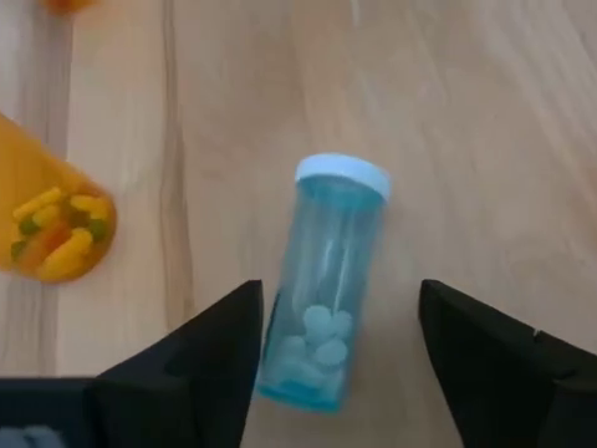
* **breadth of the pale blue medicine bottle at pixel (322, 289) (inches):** 1
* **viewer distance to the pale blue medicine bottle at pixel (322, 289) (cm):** 10
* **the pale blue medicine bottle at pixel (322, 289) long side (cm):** 6
